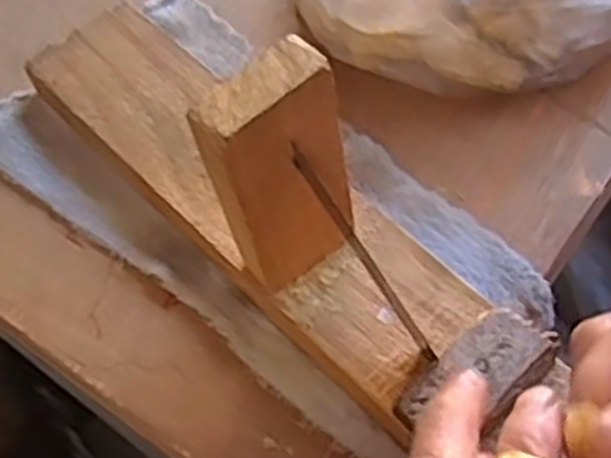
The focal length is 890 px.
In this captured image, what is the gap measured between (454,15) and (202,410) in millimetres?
200

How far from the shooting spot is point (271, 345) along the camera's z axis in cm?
34.6

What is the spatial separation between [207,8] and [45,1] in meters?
0.087

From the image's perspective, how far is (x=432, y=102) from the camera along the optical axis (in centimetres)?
40.9

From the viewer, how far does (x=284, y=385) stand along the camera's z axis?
338 mm

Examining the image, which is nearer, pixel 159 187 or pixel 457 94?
pixel 159 187

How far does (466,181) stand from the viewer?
386 mm

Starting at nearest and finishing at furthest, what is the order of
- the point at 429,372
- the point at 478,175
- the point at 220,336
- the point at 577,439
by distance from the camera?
the point at 577,439 < the point at 429,372 < the point at 220,336 < the point at 478,175

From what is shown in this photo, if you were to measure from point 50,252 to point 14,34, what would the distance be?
0.141 metres

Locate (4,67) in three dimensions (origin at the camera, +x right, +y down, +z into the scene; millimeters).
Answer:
(-150, -81, 448)

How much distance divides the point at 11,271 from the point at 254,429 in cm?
12.7

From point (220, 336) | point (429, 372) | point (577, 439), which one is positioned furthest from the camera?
point (220, 336)

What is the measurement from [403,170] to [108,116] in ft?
0.430

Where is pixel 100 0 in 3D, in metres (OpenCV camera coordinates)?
(-0.105, -0.118, 0.462)

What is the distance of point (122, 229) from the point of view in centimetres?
38.1

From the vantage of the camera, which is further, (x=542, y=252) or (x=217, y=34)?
(x=217, y=34)

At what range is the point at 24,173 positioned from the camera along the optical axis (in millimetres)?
400

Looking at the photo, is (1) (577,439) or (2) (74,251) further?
(2) (74,251)

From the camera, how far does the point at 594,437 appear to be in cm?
22.3

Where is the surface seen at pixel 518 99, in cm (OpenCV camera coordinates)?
(9.9, -6.0, 40.6)

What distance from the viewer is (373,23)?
1.300ft

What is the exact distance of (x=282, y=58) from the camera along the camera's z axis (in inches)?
10.55

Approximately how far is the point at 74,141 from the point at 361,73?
135 mm
